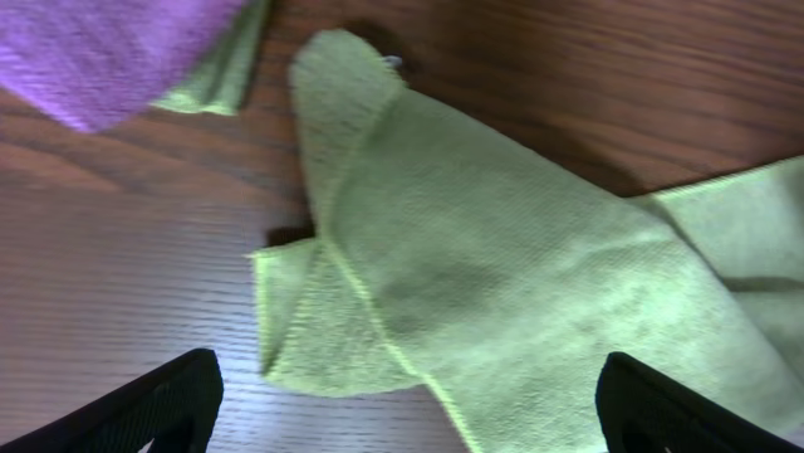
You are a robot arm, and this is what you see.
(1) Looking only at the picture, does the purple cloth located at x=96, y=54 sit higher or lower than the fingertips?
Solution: Higher.
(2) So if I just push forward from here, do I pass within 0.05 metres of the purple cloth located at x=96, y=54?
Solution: nope
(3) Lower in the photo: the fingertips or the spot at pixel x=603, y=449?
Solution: The spot at pixel x=603, y=449.
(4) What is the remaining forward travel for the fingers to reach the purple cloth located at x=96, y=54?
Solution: Approximately 4.6 centimetres.
